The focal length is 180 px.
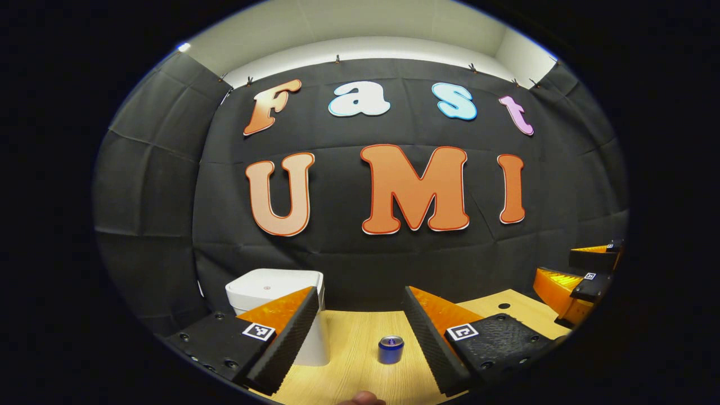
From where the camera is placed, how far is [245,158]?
0.695 metres

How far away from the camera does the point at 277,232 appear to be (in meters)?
0.651

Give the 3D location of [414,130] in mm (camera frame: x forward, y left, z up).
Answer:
(576, -198, 307)

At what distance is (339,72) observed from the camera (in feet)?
2.267

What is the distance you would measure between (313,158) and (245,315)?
0.613 meters

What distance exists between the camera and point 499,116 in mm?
497

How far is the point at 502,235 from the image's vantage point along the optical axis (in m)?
0.532

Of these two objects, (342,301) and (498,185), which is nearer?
(498,185)

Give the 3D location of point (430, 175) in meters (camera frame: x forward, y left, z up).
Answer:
(0.551, -0.230, 0.111)

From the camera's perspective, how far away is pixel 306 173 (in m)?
0.625

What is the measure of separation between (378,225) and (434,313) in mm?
496

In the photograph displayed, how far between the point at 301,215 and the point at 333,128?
0.402 meters

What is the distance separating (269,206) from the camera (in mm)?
662

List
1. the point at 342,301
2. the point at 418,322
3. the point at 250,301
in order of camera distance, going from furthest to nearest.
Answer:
the point at 342,301 → the point at 250,301 → the point at 418,322

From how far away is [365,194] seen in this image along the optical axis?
59.7 centimetres

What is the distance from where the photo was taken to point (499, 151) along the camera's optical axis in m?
0.520

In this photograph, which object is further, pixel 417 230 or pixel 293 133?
pixel 293 133

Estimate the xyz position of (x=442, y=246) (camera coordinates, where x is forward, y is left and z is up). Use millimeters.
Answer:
(566, -289, -160)

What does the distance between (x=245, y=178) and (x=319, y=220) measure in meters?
0.428

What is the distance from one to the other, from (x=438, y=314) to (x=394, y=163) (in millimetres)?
542

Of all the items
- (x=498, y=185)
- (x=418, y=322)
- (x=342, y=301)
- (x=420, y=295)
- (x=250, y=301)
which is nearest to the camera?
(x=418, y=322)

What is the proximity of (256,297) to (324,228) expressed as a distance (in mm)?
377

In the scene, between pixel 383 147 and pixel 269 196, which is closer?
pixel 383 147
